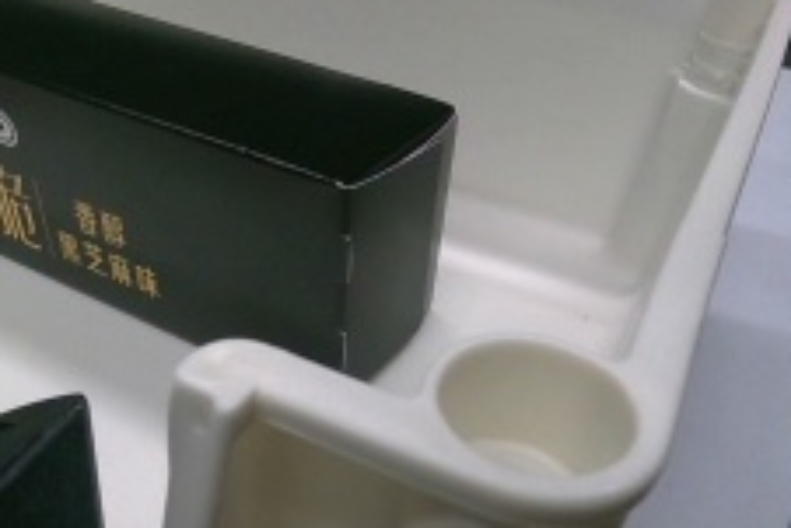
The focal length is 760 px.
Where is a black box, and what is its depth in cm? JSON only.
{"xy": [204, 176], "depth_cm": 14.9}
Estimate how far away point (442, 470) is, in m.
0.055
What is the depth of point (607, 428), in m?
0.064
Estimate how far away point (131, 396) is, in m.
0.171
